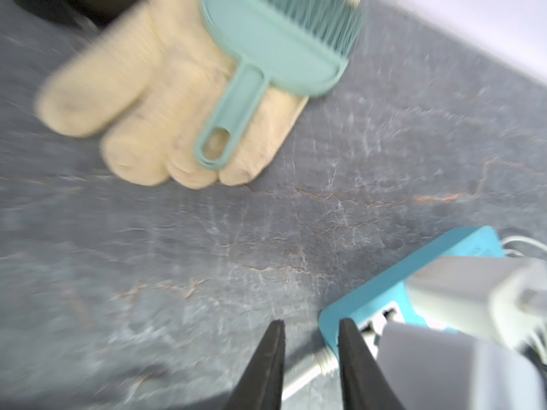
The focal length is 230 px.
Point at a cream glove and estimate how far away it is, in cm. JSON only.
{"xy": [155, 64], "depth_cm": 15.6}
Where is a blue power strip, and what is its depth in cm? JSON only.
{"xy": [463, 241], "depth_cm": 17.9}
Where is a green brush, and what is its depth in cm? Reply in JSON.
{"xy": [289, 40], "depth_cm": 18.2}
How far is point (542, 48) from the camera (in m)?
0.301
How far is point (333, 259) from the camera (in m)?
0.178
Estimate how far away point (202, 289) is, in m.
0.149
